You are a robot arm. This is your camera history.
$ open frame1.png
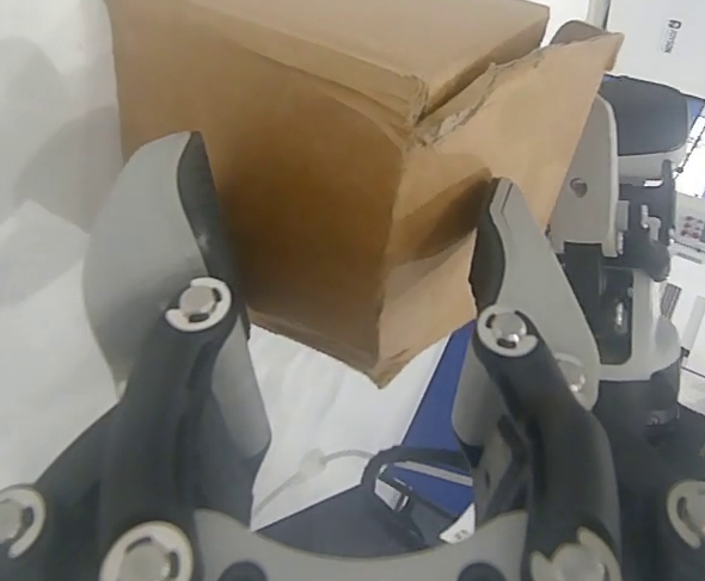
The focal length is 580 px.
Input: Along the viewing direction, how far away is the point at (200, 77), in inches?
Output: about 4.4 inches
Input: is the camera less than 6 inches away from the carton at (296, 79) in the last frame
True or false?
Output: true
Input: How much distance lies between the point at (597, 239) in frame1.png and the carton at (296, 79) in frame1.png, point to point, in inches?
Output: about 5.0 inches
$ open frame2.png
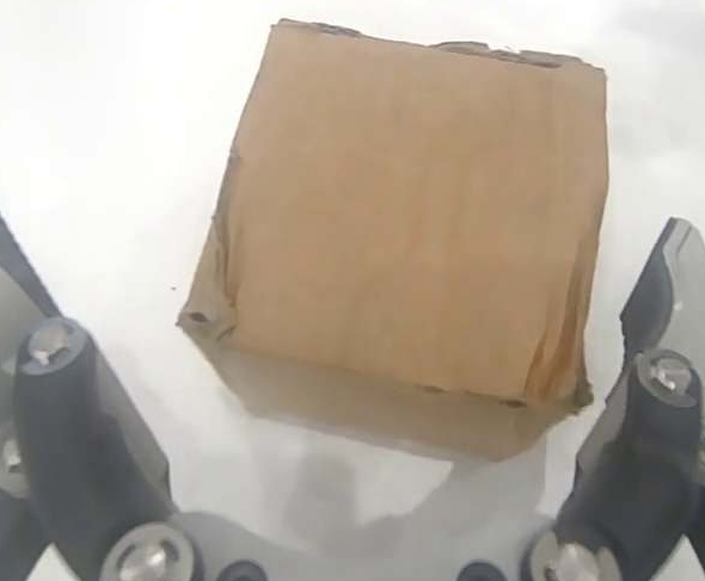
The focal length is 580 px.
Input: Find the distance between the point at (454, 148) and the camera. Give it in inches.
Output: about 4.4 inches
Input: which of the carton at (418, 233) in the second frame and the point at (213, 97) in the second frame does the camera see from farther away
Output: the point at (213, 97) in the second frame
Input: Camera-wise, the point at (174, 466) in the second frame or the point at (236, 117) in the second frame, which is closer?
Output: the point at (174, 466) in the second frame
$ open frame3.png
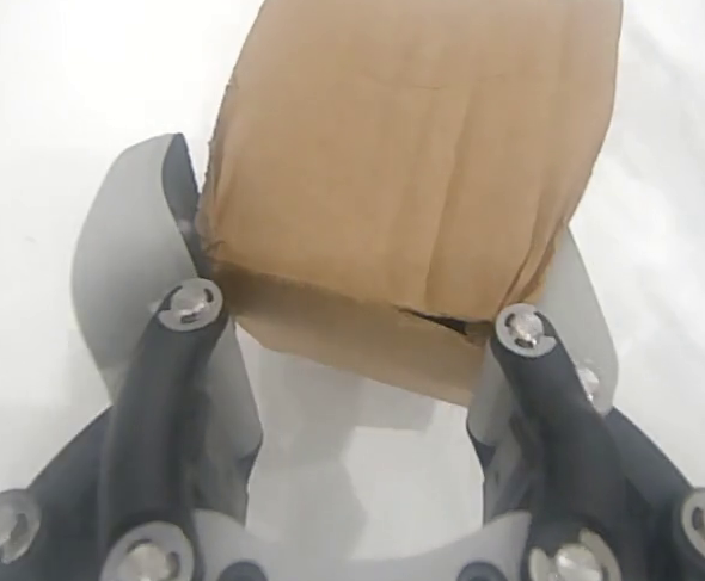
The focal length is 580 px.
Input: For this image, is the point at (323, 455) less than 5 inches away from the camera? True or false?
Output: false
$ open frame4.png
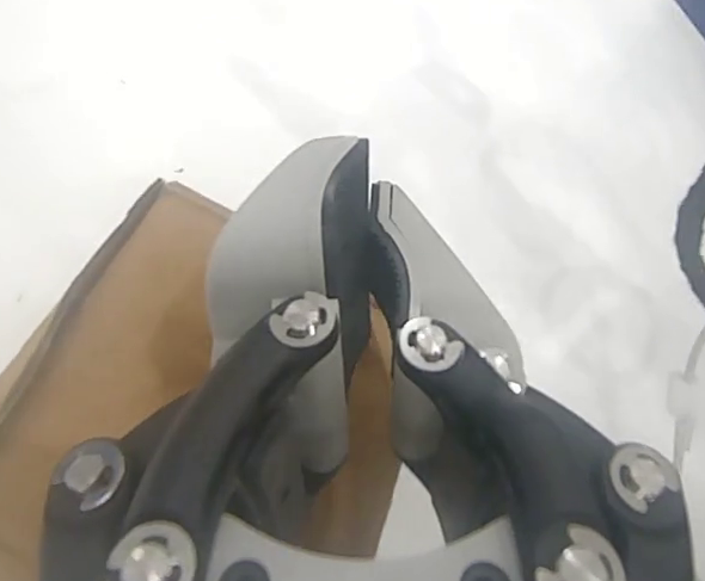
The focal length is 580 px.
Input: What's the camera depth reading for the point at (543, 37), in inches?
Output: about 13.8 inches
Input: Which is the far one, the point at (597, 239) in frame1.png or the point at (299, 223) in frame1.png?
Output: the point at (597, 239) in frame1.png
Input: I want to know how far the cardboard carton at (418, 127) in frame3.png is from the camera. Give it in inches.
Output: about 4.3 inches
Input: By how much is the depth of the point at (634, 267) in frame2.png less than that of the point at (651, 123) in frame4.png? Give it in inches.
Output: 6.3 inches
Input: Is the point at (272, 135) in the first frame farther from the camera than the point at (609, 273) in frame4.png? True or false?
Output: false
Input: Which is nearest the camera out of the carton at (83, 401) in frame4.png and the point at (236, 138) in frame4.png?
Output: the carton at (83, 401) in frame4.png
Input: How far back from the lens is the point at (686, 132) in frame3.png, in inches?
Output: about 12.1 inches
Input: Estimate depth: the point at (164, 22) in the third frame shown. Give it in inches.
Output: about 8.9 inches
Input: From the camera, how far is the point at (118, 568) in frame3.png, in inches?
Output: about 2.5 inches
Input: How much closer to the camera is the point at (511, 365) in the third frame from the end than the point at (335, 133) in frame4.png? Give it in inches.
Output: 6.3 inches
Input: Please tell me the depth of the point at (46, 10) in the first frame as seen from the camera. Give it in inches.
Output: about 4.3 inches
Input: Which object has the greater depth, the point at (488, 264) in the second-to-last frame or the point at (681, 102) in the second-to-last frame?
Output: the point at (681, 102) in the second-to-last frame
